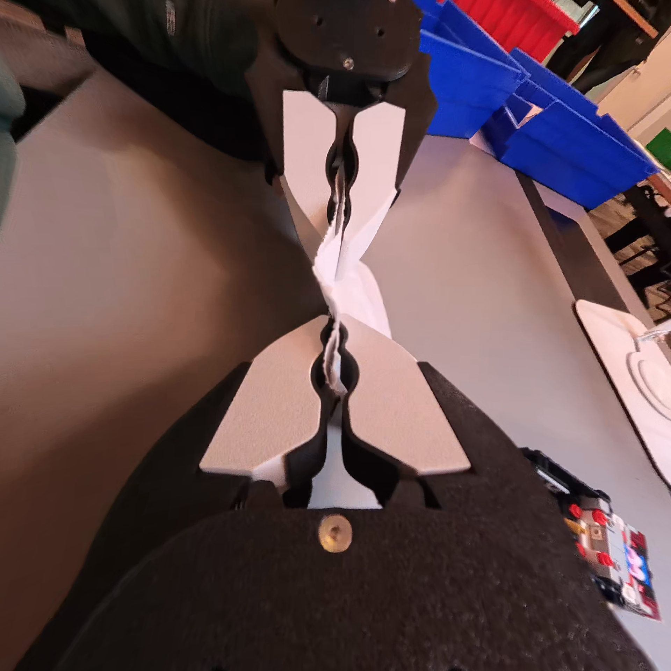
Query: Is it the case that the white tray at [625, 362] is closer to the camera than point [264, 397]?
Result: no
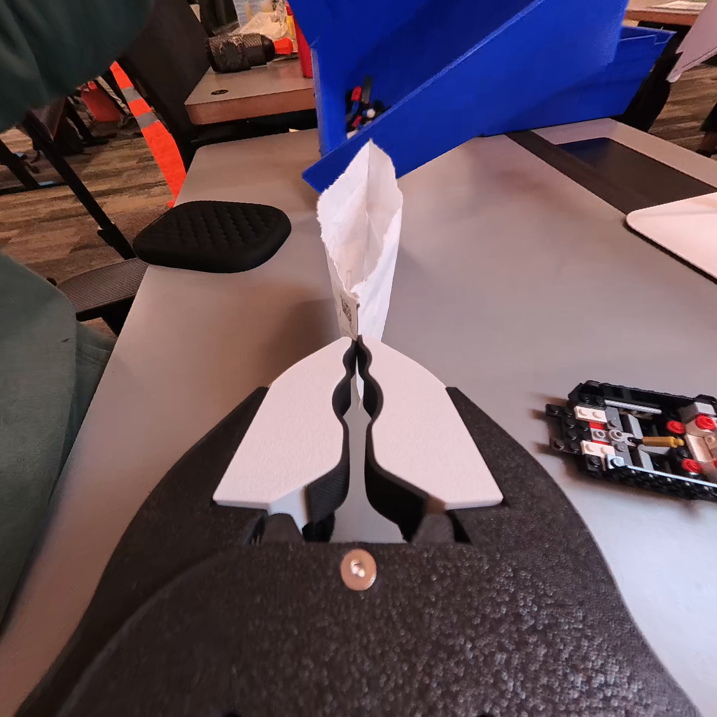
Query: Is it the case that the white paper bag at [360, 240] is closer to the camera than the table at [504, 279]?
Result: yes
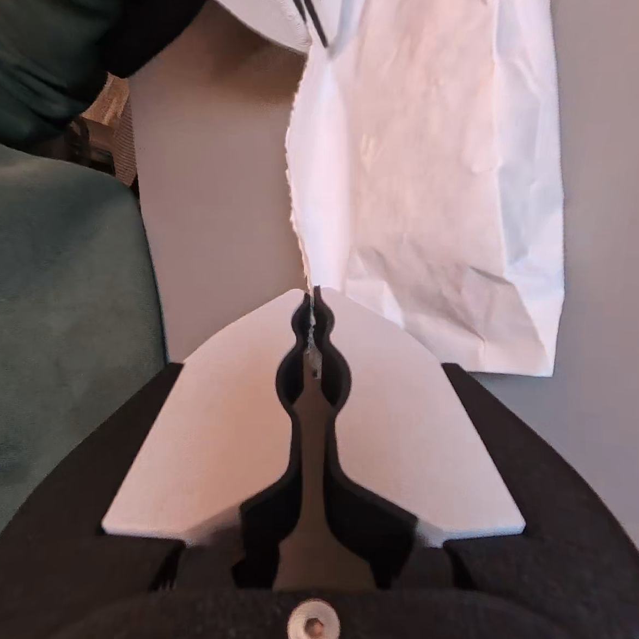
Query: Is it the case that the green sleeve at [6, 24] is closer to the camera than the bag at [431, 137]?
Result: no
